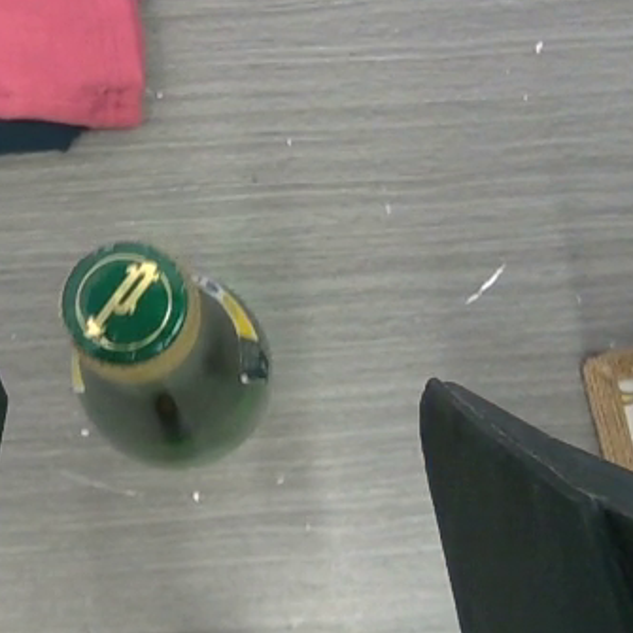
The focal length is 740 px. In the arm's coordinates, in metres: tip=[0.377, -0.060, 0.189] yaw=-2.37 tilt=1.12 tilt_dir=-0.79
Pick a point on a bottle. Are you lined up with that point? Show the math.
Bottle: at (165, 358)
Going straight down, the gripper lands at: (216, 417)
Offset right in the image ≈ -0.009 m
Offset up in the image ≈ 0.006 m
Image right, in the arm's axes = (cos(yaw), sin(yaw)) = (cos(-2.37), sin(-2.37)) = (-0.717, -0.697)
Image up, in the arm's axes = (-sin(yaw), cos(yaw)) = (0.697, -0.717)
Move = offset right * image right + offset up * image up = -0.009 * (-0.717, -0.697) + 0.006 * (0.697, -0.717) = (0.011, 0.002) m
Goal = tip + move = (0.377, -0.060) + (0.011, 0.002) = (0.388, -0.058) m
Length of the move = sqrt(0.011^2 + 0.002^2) = 0.011 m
Lined up (within 0.02 m)? 0.011 < 0.02, so yes
